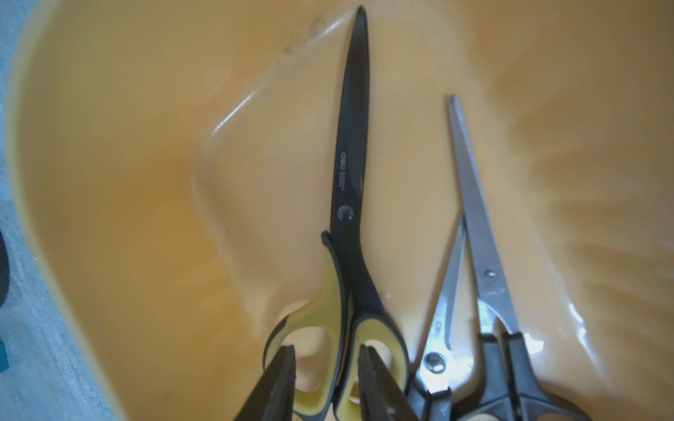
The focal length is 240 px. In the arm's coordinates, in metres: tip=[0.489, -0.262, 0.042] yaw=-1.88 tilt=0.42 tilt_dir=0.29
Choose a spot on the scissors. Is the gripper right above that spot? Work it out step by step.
Scissors: pixel (370, 325)
Spot straight below the gripper: (332, 344)
Error right in the picture ≈ 0.016 m
Error up in the picture ≈ 0.008 m
Picture right, in the arm's axes = (cos(yaw), sin(yaw)) = (cos(-1.88), sin(-1.88)) = (-0.304, -0.953)
Picture up, in the arm's axes = (-sin(yaw), cos(yaw)) = (0.953, -0.304)
Move = error right × picture right + error up × picture up = 0.016 × (-0.304, -0.953) + 0.008 × (0.953, -0.304) = (0.003, -0.018) m
Target = tip + move = (0.489, -0.262) + (0.003, -0.018) = (0.492, -0.280) m
Distance to move = √(0.003² + (-0.018)²) = 0.018 m
Lined up (within 0.02 m)? 0.018 < 0.02, so yes
